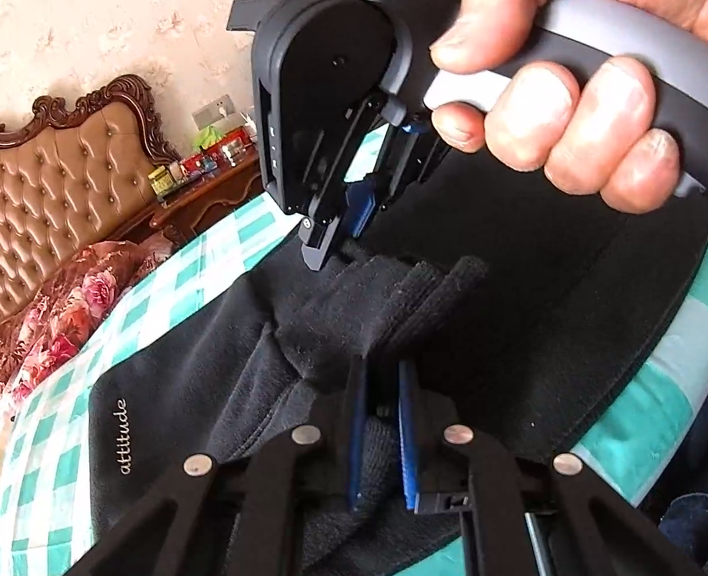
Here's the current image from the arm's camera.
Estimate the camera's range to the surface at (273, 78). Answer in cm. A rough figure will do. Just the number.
9
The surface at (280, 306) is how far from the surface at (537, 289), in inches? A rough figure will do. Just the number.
6
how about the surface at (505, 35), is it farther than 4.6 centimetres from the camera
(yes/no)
yes
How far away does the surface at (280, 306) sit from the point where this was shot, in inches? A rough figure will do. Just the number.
8
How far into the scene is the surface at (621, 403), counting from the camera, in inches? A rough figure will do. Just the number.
5
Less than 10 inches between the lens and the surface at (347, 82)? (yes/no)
yes
